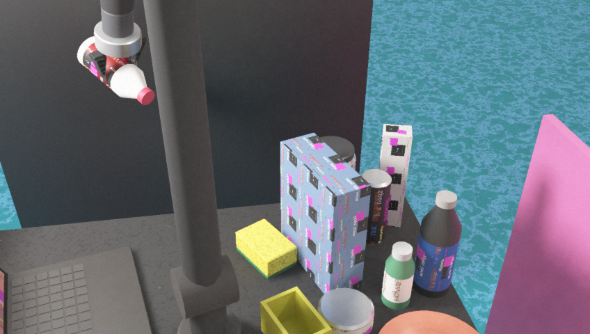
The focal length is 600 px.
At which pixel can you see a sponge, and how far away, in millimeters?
(266, 248), 995 millimeters

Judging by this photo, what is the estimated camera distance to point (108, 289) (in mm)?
955

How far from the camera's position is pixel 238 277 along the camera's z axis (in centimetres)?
99.6

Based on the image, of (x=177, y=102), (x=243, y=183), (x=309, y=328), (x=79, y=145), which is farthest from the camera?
(x=243, y=183)

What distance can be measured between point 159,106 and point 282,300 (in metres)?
0.375

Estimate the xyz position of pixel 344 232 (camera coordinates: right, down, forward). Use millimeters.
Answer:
(73, 97, 887)

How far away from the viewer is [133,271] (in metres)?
0.990

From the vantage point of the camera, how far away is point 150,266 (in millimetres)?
1015

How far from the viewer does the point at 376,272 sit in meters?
1.008

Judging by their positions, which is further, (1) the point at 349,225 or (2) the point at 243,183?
(2) the point at 243,183

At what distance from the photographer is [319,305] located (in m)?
0.901

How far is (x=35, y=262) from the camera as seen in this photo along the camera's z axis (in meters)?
1.022

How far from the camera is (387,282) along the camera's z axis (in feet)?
3.016

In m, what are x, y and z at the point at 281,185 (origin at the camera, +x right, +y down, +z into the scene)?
(-0.023, 0.031, 1.008)

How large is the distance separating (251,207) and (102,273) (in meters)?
0.304

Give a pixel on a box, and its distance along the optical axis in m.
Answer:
(324, 211), 0.881 m

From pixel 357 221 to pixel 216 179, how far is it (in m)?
0.688

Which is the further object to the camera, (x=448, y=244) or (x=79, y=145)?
(x=79, y=145)

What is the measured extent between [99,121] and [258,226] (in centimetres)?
54.4

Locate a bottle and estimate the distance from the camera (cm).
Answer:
(398, 277), 90.1 cm
